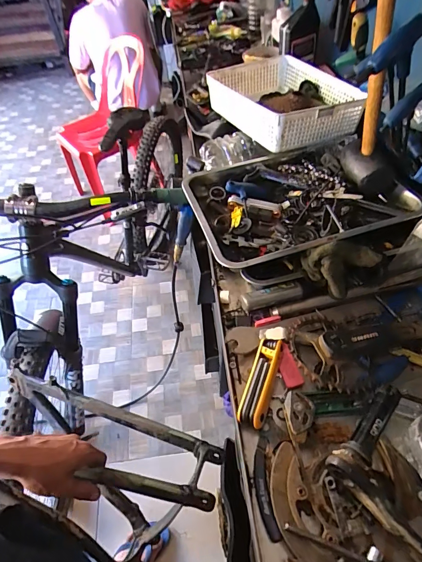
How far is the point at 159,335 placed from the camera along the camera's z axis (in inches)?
61.69

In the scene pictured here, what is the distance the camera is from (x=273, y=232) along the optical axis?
666 mm

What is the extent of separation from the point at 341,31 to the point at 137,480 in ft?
3.441

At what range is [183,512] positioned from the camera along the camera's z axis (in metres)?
1.133

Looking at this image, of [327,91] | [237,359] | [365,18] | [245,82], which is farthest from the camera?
[245,82]

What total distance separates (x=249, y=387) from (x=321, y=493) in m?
0.159

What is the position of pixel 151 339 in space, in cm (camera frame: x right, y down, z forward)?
(-25.2, 25.2, 155.8)

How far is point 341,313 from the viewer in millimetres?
604

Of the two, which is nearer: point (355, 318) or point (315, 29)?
point (355, 318)

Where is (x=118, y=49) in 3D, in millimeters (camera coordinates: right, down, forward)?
(-393, -989, 1558)

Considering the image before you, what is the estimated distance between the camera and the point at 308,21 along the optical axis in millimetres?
907

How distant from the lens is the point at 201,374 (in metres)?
1.436

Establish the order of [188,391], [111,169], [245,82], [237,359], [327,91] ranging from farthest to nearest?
[111,169] > [188,391] > [245,82] > [327,91] > [237,359]

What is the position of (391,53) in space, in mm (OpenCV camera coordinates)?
(250, -316, 506)

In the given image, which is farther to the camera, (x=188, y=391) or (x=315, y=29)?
(x=188, y=391)

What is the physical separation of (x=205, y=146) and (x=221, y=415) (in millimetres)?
961

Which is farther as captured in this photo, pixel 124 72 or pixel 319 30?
pixel 124 72

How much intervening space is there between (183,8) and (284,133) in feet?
3.042

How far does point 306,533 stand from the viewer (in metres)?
0.415

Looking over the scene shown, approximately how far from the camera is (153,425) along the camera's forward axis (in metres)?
0.603

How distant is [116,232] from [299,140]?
1.340m

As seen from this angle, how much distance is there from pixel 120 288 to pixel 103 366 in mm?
384

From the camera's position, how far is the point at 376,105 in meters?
0.593
